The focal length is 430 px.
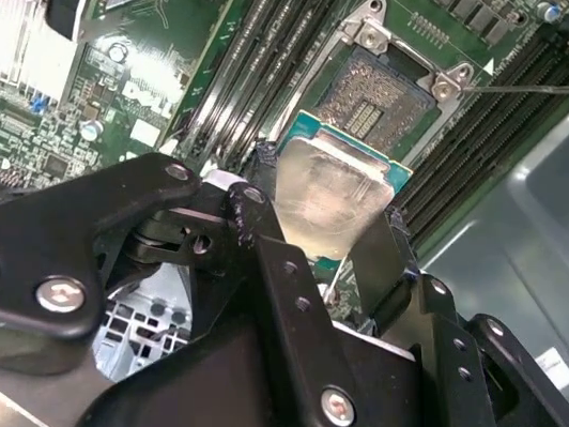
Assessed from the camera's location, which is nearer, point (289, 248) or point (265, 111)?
point (289, 248)

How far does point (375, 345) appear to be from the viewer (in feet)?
0.29

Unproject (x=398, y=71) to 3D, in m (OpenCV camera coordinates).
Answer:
(0.056, -0.069, 0.207)

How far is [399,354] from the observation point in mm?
90

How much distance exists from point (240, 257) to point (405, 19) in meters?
0.16

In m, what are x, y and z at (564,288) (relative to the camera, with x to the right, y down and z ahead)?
(0.123, 0.033, 0.181)

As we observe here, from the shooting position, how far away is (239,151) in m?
0.23

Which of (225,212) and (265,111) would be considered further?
(265,111)

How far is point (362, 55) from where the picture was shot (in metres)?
0.20

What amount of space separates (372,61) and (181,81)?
9.5 centimetres

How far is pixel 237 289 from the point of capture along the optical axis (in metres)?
0.09

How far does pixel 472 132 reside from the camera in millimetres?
226

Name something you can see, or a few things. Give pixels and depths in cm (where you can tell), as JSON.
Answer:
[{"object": "cpu", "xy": [333, 197], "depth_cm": 14.6}, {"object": "thin wire lever", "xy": [538, 89]}]

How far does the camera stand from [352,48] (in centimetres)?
20.3

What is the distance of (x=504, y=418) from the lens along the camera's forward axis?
9.3 centimetres

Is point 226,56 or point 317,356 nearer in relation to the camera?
point 317,356

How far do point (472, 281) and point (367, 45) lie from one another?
0.14 m

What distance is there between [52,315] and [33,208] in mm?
24
